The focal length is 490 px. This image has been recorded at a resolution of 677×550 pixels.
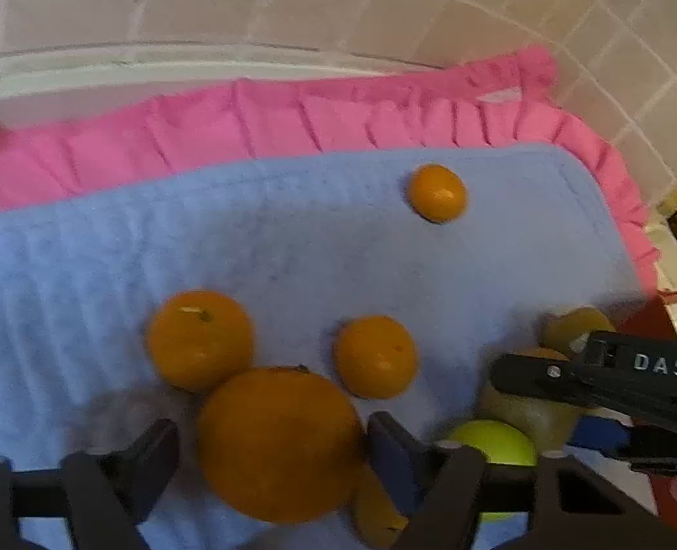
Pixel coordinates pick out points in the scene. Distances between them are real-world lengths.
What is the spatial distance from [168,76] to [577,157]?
38.0 centimetres

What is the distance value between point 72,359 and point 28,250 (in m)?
0.053

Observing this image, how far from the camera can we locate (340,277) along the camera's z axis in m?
0.243

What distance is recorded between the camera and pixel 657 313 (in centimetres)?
30.1

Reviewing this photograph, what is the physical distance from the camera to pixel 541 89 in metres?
0.449

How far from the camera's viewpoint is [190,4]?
8.92 inches

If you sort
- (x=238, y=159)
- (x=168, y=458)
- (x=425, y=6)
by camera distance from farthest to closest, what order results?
(x=425, y=6) → (x=238, y=159) → (x=168, y=458)

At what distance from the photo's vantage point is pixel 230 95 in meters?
0.271

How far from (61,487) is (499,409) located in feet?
0.646

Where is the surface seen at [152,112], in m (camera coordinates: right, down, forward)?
(-0.100, -0.092, 0.244)

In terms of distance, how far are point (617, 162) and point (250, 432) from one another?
456 mm

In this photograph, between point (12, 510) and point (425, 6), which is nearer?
point (12, 510)

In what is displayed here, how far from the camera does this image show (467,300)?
11.20 inches

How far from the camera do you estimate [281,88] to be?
293 millimetres

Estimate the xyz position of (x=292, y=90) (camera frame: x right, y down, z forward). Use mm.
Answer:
(-27, -119, 298)

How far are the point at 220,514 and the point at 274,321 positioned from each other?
0.286ft

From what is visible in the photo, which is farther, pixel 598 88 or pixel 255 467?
pixel 598 88

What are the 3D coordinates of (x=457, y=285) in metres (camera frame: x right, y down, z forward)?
(0.072, 0.005, 0.286)

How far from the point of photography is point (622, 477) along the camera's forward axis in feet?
0.901

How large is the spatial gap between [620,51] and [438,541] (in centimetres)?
52.3

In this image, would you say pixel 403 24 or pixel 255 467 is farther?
pixel 403 24

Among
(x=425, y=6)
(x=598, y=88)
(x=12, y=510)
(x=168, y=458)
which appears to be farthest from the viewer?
(x=598, y=88)

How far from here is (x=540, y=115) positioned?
436 millimetres
